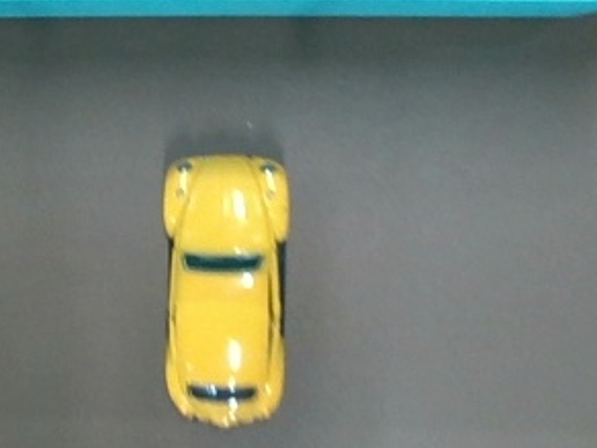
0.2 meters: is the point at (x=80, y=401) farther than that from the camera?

Yes

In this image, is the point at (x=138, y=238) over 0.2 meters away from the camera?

Yes

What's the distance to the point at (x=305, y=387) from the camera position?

About 0.327 meters

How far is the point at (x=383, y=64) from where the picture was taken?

About 0.311 meters

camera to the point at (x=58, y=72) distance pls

About 0.306 meters

